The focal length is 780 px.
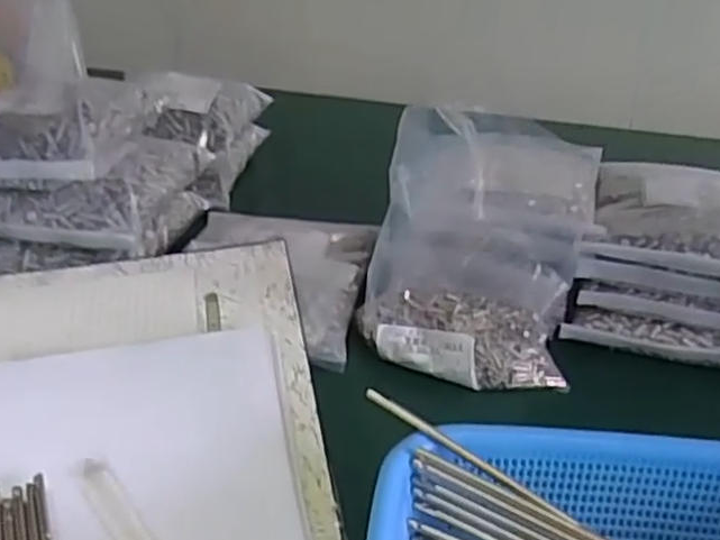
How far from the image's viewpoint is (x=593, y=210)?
633 millimetres

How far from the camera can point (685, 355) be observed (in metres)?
0.606

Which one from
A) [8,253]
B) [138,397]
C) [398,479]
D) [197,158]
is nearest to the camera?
[398,479]

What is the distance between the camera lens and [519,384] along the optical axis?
23.25 inches

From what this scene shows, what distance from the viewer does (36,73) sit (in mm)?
816

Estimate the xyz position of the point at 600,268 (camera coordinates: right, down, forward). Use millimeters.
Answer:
(188, -1, 606)

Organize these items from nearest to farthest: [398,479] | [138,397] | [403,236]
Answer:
[398,479] → [138,397] → [403,236]

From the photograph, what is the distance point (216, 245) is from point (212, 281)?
6.0 cm

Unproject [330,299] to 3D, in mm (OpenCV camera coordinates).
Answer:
(-24, 24, 627)

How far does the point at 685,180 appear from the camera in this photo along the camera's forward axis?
2.136 ft

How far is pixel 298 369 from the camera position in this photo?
1.822ft

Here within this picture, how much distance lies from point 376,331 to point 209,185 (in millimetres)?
316

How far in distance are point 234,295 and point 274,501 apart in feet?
0.661

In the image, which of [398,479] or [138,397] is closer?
[398,479]

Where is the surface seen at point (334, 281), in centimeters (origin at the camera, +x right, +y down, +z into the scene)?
(-2.1, 0.9, 63.2)

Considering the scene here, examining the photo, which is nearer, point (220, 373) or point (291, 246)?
point (220, 373)

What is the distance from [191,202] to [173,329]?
0.230 m

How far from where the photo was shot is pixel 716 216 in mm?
593

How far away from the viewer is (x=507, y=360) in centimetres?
58.6

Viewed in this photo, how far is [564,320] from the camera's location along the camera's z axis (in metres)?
0.634

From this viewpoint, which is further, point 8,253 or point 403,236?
point 8,253

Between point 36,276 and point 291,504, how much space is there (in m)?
0.313

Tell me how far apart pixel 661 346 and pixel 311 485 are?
11.81 inches
